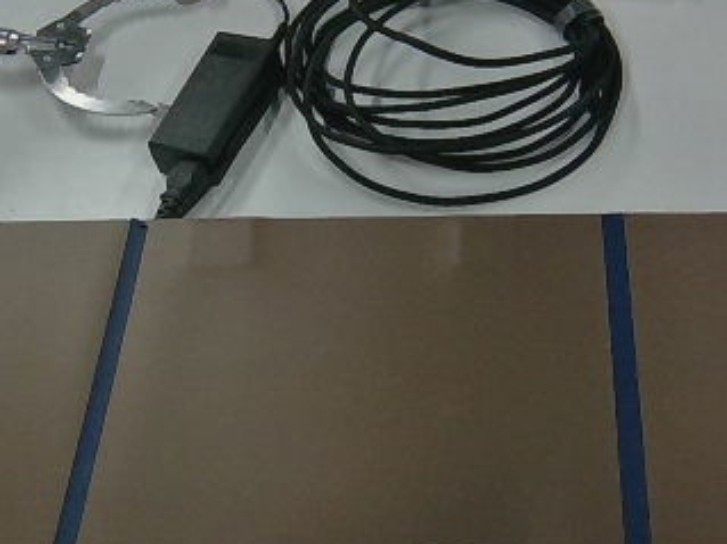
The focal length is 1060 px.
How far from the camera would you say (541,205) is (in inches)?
24.32

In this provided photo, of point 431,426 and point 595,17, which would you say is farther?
point 595,17

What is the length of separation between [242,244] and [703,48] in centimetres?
33.0

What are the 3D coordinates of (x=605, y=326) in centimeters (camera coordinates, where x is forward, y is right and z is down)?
(47.9, 10.7, 2.4)

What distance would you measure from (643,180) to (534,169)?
2.43 inches

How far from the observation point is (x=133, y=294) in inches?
20.58

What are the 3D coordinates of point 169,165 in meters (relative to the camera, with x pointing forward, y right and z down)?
(0.658, -0.121, -0.067)

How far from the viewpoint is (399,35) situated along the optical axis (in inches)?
26.65

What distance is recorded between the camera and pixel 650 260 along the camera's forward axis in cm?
49.6

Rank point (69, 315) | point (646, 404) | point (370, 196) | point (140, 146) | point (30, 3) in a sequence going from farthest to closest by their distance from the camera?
1. point (30, 3)
2. point (140, 146)
3. point (370, 196)
4. point (69, 315)
5. point (646, 404)

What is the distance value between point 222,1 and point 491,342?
1.311 feet

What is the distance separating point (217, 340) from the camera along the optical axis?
50.1 cm

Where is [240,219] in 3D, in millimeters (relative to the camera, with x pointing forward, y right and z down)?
(542, -63, -27)

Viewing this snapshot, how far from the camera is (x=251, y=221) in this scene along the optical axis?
0.541 metres

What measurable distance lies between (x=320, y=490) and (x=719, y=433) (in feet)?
0.543

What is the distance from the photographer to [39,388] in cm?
49.7

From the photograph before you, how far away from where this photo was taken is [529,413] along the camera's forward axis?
0.459 metres

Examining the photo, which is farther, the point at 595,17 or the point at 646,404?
the point at 595,17

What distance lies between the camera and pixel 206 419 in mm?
477

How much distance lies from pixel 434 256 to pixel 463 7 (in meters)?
0.270

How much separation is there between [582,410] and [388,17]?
35.2cm

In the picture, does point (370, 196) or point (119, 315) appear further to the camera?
point (370, 196)

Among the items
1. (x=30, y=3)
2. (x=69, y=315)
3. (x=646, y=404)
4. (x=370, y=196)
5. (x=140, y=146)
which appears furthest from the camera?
(x=30, y=3)
